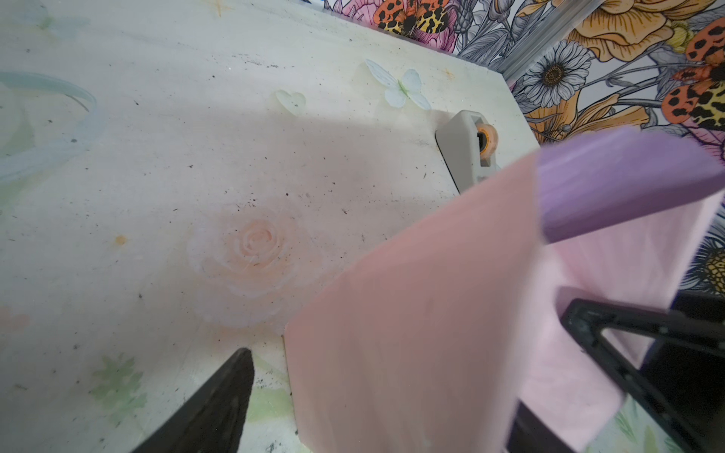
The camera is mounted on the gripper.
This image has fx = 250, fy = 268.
The straight-line distance between the point at 458,82 and the tape dispenser @ 466,149 is 21.2 cm.
The straight-line distance between the point at 106,108 and the point at 590,400 is 36.7 cm.
The straight-line distance between the point at 60,401 and the point at 382,55 is 47.1 cm.
The straight-line distance between the point at 273,375 and the point at 79,380 is 10.5 cm.
The distance between the lens and the tape dispenser @ 466,149 is 33.5 cm.
The point at 60,401 appears at a camera distance of 13.6 cm.
Checking the point at 590,400 against the point at 382,55, the one with less depth is the point at 590,400.
